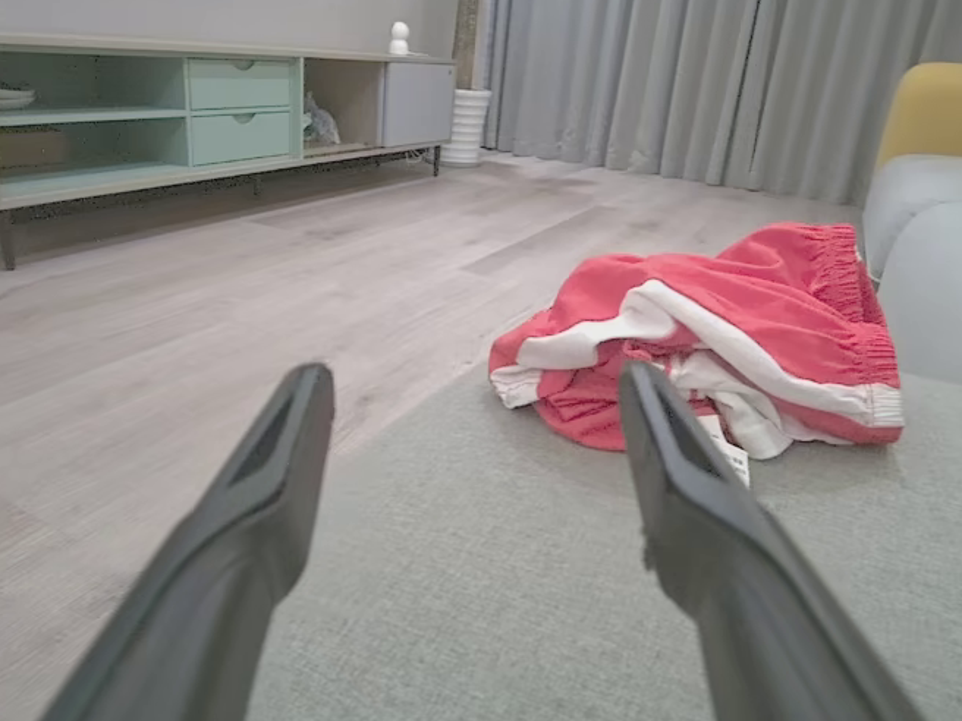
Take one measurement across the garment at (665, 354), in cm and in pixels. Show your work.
Real span: about 21.4 cm
Edges: (490, 378), (884, 326)
Apparent span = sqrt((884 - 490)^2 + (378 - 326)^2) = 397 px
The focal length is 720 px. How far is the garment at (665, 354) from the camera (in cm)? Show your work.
Depth = focal length * real span / apparent span = 720 * 21.4 / 397 = 38.8 cm
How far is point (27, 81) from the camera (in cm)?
181.5
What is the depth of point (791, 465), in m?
0.354
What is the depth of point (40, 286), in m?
1.554
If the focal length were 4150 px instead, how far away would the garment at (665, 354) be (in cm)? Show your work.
Depth = focal length * real span / apparent span = 4150 * 21.4 / 397 = 223.7 cm
